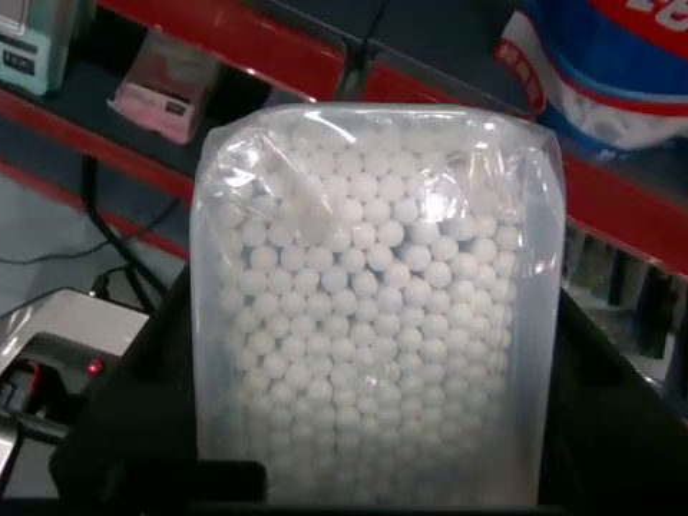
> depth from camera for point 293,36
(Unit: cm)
Around 26.0 centimetres.
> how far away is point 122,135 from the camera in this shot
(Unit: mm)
Somewhere near 675 millimetres.
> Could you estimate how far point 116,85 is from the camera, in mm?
I'd say 686 millimetres.
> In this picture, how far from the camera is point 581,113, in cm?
Roughly 23.6 centimetres.
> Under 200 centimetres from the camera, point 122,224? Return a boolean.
true
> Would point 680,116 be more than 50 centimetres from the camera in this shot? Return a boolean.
false
